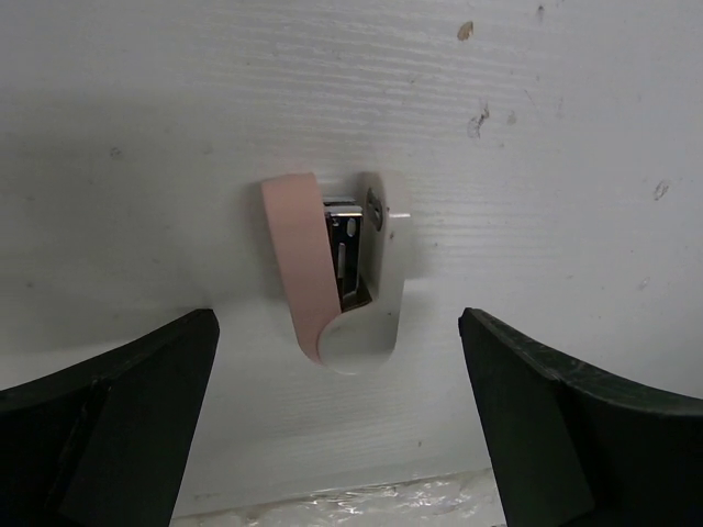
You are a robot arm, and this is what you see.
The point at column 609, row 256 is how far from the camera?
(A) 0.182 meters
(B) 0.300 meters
A
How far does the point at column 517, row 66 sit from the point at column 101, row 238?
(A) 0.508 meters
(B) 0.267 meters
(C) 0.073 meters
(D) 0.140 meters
D
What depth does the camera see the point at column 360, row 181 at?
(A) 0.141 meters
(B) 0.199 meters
A
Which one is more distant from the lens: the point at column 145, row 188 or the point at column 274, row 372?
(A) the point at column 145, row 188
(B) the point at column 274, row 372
B
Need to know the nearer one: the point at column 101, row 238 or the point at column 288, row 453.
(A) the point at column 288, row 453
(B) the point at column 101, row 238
B
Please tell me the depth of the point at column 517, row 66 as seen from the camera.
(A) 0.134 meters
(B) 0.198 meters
A
